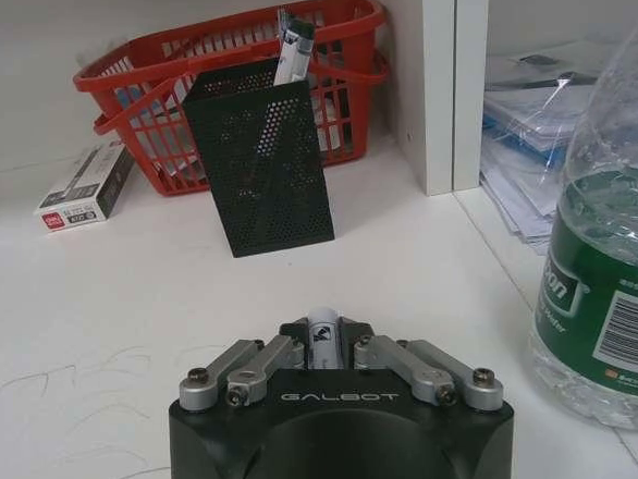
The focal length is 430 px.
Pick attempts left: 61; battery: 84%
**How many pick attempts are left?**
61 attempts

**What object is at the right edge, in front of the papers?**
A clear plastic bottle with a green label

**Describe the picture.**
A robot gripper holds a white cylindrical item over a white surface, with a mesh pen holder, a red basket, a small box, papers and a plastic bottle around it.

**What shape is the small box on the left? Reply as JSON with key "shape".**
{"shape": "rectangular"}

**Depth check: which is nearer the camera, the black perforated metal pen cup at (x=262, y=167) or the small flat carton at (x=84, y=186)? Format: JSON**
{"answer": "black perforated metal pen cup"}

